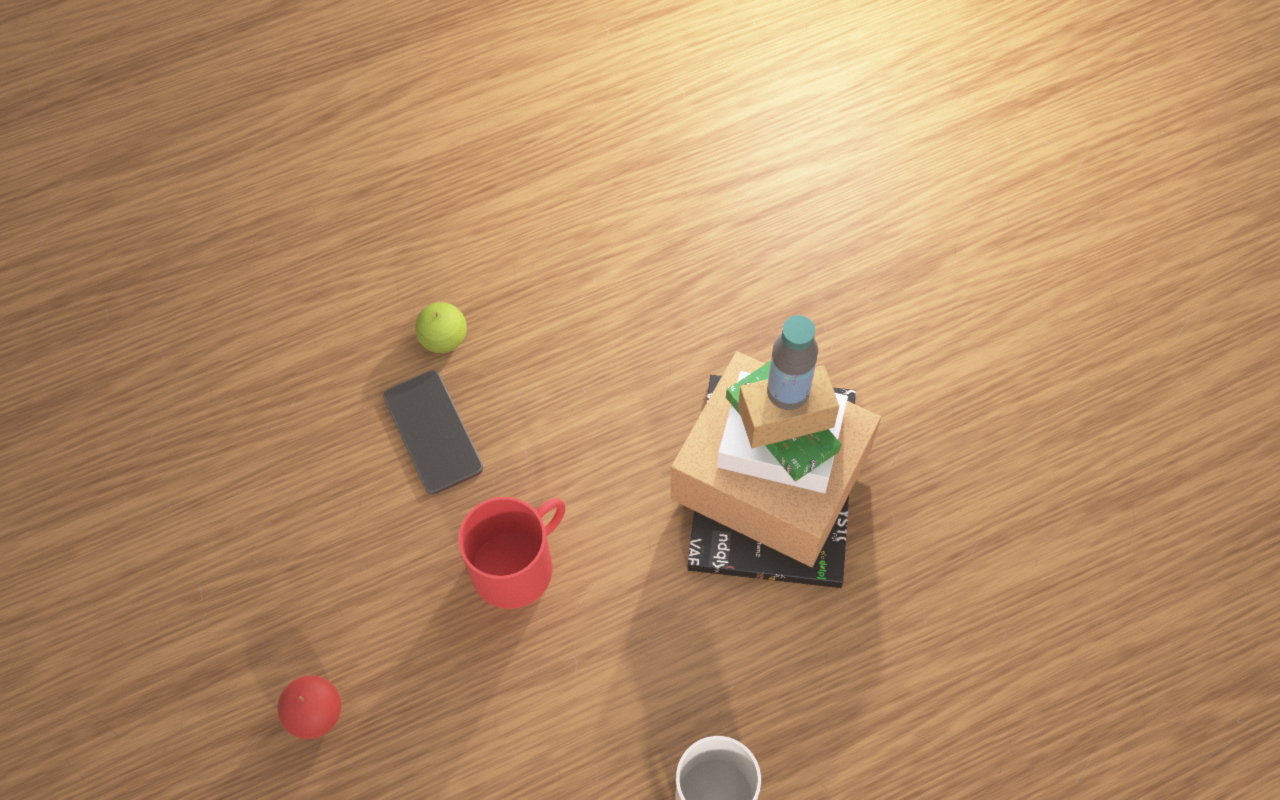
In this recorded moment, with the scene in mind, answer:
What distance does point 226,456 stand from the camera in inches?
63.48

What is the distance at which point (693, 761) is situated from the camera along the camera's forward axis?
1415mm

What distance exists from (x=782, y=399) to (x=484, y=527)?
0.375 meters

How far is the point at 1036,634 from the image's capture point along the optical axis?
1.503 meters

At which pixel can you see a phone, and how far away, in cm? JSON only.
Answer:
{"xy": [433, 432], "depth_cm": 161.2}

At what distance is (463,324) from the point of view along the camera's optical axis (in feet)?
5.385

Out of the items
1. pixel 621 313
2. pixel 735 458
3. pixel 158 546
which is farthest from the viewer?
pixel 621 313

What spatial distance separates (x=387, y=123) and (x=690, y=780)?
36.46 inches

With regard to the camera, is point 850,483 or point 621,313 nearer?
point 850,483

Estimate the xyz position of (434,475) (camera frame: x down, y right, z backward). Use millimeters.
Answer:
(86, -234, -1588)

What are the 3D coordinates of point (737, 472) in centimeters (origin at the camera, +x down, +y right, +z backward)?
(7.6, 10.3, -147.2)

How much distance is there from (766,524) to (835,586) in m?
0.117

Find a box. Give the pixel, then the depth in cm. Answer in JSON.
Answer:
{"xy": [787, 423], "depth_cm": 138.3}

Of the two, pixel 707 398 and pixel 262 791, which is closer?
pixel 262 791

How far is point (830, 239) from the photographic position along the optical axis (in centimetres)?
173.0

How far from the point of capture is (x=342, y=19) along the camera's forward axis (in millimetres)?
1900

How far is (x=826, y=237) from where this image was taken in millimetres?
1731

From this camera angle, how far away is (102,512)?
5.197 feet

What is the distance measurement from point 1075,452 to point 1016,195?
0.355 metres
